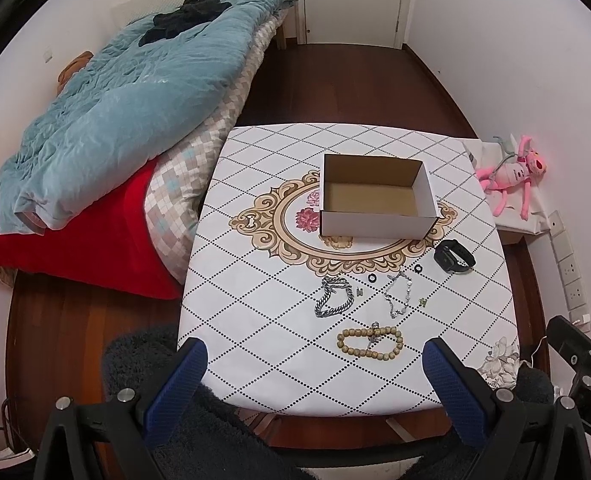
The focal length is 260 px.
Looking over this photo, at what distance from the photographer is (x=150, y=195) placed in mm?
446

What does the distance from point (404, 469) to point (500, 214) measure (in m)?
0.819

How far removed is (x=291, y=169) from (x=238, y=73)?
407mm

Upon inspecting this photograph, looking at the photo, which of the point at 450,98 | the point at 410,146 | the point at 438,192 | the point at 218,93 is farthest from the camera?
the point at 450,98

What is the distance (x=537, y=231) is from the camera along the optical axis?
65.1cm

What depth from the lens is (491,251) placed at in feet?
1.247

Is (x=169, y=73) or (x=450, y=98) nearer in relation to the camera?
(x=169, y=73)

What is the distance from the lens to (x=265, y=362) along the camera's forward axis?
1.090ft

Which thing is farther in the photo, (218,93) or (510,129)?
(510,129)

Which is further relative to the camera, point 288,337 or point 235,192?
point 235,192

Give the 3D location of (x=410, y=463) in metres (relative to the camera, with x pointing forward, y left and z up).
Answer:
(0.252, -0.165, -0.326)

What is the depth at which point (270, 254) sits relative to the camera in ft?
1.348

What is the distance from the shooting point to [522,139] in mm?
649

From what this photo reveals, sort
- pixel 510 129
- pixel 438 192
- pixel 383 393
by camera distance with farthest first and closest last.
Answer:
pixel 510 129
pixel 438 192
pixel 383 393

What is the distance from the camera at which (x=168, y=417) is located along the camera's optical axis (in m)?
0.066

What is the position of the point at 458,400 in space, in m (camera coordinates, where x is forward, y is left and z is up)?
(0.065, -0.057, -0.055)

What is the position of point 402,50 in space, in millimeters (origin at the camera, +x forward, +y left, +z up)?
(1796, -928, 1787)

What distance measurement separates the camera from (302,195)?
1.513 feet

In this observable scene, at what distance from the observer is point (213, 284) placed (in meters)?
0.394

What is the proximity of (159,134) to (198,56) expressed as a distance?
0.938 ft

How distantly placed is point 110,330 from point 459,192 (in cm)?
120.2

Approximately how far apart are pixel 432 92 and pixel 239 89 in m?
1.410

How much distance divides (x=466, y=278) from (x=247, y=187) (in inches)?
16.56
